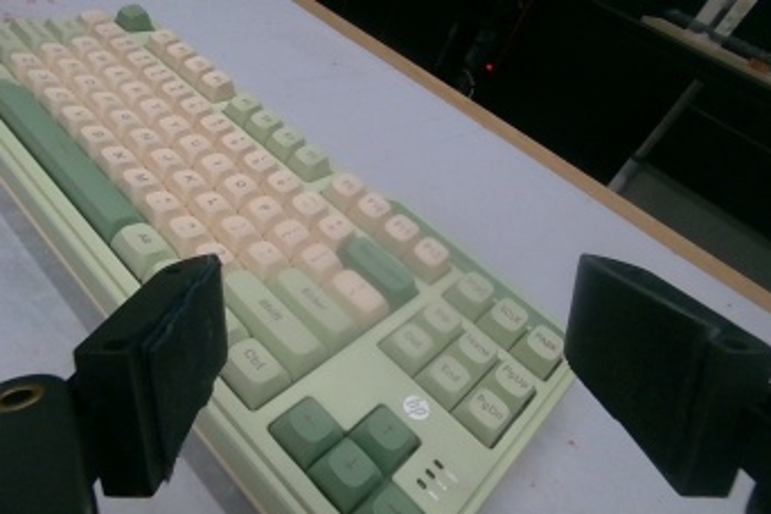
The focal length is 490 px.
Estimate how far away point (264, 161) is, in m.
0.250
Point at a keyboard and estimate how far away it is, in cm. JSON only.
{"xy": [395, 377], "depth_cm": 18.9}
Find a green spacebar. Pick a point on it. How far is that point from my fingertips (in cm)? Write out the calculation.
Where the fingertips would meet: pixel (396, 298), depth: about 11.2 cm
Green spacebar: pixel (100, 201), depth: about 20.4 cm
Forward = object depth - fingertip depth = 20.4 - 11.2 = 9.2 cm
Right of the fingertips: about -11.6 cm
Down from the fingertips: about -3.5 cm
Straight-line distance = sqrt(forward^2 + right^2 + down^2) = sqrt(9.2^2 + (-11.6)^2 + (-3.5)^2) = 15.2 cm
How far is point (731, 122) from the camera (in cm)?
133.4
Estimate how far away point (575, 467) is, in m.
0.217
